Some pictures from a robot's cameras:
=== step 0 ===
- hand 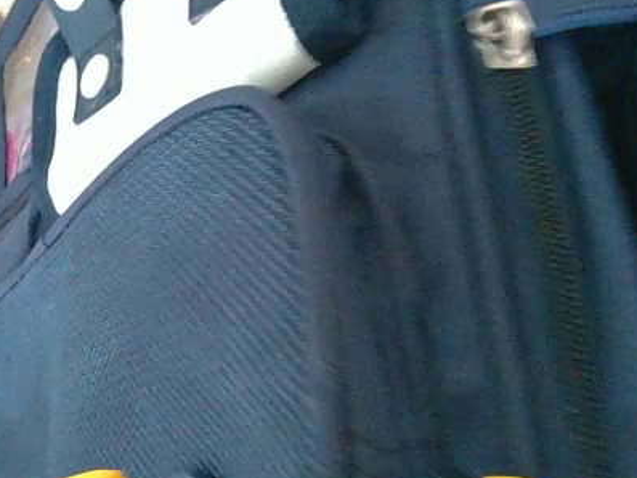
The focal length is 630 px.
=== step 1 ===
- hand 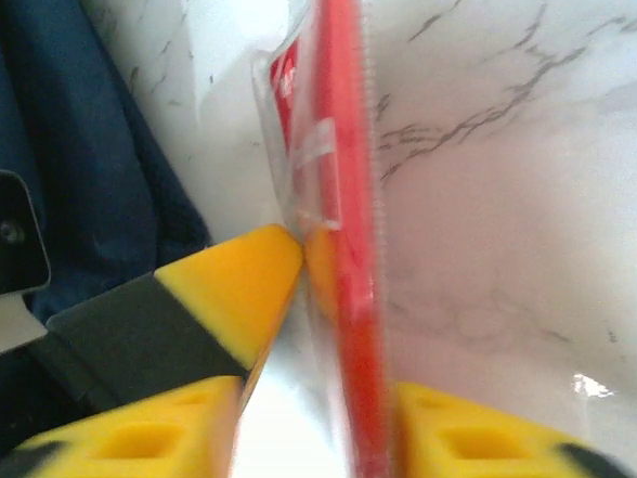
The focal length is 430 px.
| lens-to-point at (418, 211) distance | 4 inches. |
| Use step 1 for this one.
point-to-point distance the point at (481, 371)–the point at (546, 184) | 2 inches. |
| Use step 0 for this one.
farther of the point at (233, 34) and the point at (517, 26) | The point at (233, 34). |
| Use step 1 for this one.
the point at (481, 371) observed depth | 4 inches. |
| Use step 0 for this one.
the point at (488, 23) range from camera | 5 inches. |
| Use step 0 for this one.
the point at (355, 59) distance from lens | 6 inches. |
